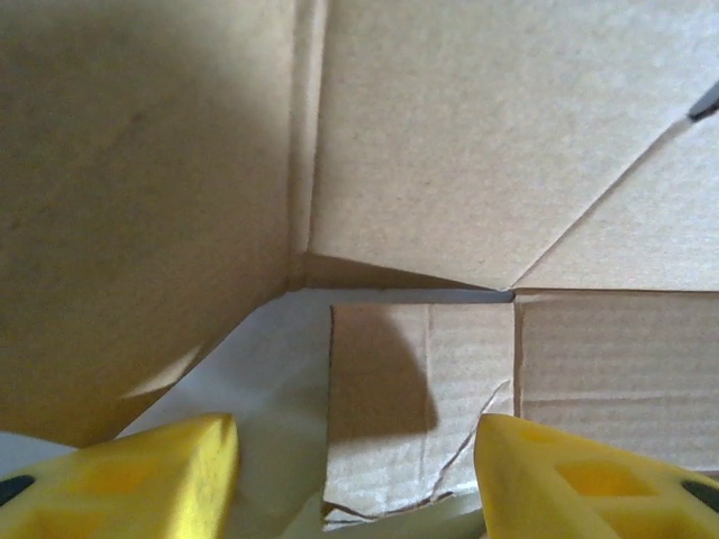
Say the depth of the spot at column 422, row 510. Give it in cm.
9.6 centimeters, roughly.
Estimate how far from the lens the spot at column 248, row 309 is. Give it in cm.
9.3 centimeters from the camera.
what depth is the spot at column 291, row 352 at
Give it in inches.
The camera is 3.8 inches from the spot at column 291, row 352.
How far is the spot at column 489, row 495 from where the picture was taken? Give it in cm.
Estimated at 8.4 centimeters.
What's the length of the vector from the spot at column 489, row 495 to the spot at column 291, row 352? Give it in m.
It comes to 0.048 meters.
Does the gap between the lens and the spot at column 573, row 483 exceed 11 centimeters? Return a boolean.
False
